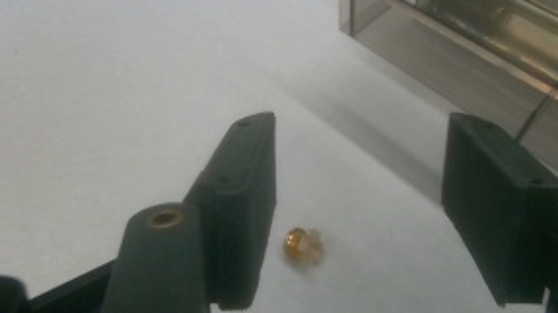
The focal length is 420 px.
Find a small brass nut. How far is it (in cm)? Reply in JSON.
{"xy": [302, 243], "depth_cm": 14.8}
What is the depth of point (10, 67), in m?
0.202
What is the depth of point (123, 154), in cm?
17.4
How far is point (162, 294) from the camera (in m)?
0.053
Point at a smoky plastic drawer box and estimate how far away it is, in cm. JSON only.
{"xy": [545, 0], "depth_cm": 17.3}
